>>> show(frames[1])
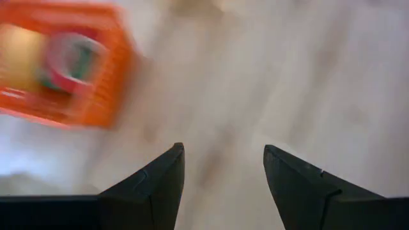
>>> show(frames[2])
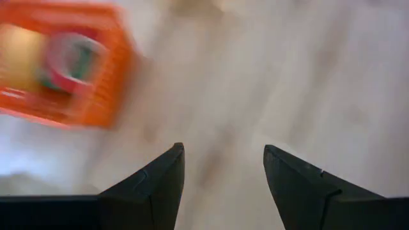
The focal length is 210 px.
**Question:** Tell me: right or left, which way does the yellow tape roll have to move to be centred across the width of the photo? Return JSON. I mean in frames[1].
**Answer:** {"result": "right"}

